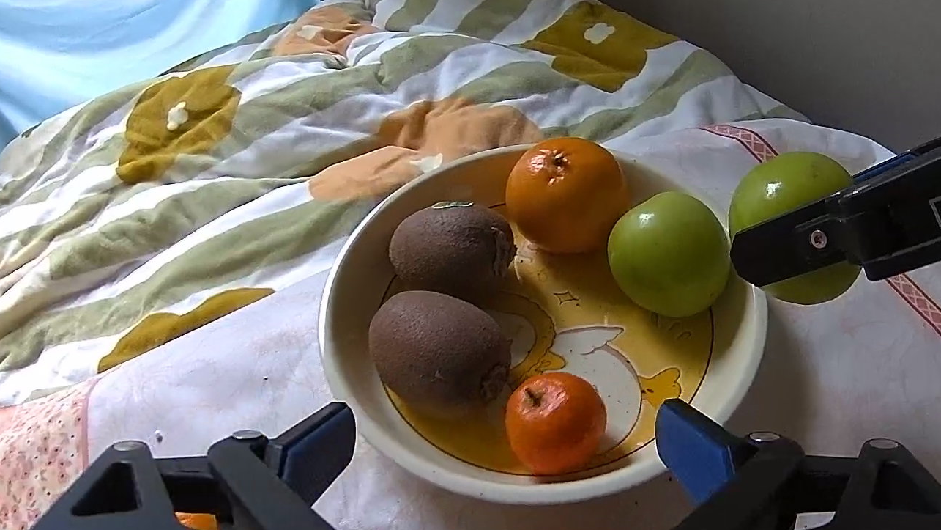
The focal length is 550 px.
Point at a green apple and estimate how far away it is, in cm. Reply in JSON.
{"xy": [669, 244], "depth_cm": 21.8}
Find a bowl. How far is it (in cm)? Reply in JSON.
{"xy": [564, 314], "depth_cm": 25.4}
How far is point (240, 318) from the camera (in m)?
0.289
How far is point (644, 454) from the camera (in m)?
0.197
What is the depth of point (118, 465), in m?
0.079
